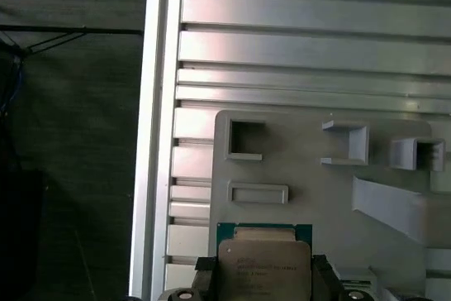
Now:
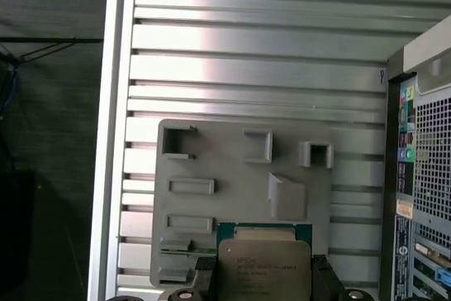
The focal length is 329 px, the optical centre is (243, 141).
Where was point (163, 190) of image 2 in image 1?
[223, 199]
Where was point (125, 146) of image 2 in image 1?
[173, 144]
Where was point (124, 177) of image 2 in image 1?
[171, 182]
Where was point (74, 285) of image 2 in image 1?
[85, 292]
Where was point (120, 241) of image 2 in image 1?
[167, 262]
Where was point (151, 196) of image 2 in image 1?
[206, 206]
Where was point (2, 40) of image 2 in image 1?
[6, 28]
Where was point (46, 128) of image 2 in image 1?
[54, 125]
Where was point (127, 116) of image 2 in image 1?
[175, 106]
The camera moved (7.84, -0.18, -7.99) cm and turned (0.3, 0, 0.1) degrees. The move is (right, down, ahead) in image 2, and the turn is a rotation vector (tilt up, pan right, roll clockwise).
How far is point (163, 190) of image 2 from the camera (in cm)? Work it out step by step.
Match in image 1: (223, 199)
Lens distortion: small
Corrected for the turn = (223, 199) rotated by (-0.3, 0, -0.1) degrees = (223, 201)
Parallax in x = 223 - 163 = 60 px
Pixels from centre = 223 - 243 = -20 px
Depth = (focal length * move right - pixels from centre * move ahead) / parallax = (329 * 7.84 - (-20) * (-7.99)) / 60 = (2579.36 - 159.8) / 60 = 2419.56 / 60 = 40.3 cm
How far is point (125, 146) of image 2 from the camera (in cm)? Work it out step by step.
Match in image 1: (173, 144)
Lens distortion: small
Corrected for the turn = (173, 144) rotated by (-0.3, 0, -0.1) degrees = (173, 146)
Parallax in x = 173 - 125 = 48 px
Pixels from centre = 173 - 243 = -70 px
Depth = (focal length * move right - pixels from centre * move ahead) / parallax = (329 * 7.84 - (-70) * (-7.99)) / 48 = (2579.36 - 559.3) / 48 = 2020.06 / 48 = 42.1 cm
